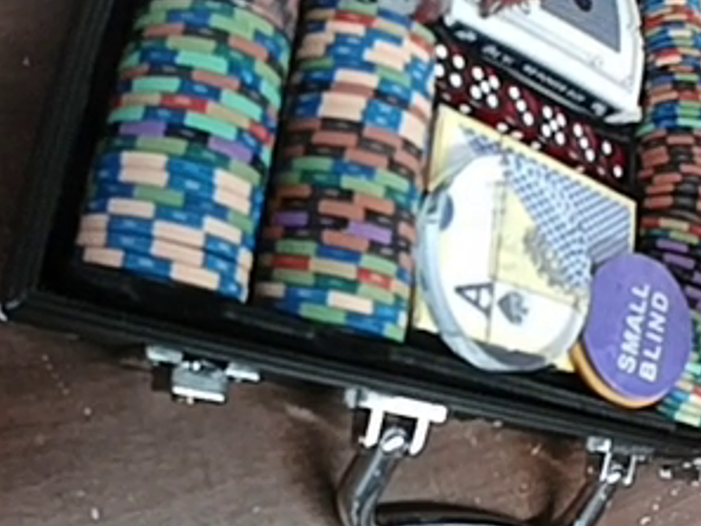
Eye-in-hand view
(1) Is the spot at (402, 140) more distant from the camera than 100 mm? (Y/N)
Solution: Y
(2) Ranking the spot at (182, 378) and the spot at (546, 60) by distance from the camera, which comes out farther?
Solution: The spot at (546, 60)
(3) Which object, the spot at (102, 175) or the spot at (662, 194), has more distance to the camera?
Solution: The spot at (662, 194)
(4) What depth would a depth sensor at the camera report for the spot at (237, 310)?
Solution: 164 mm
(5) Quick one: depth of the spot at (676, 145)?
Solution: 275 mm
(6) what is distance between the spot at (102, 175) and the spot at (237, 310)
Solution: 40 mm
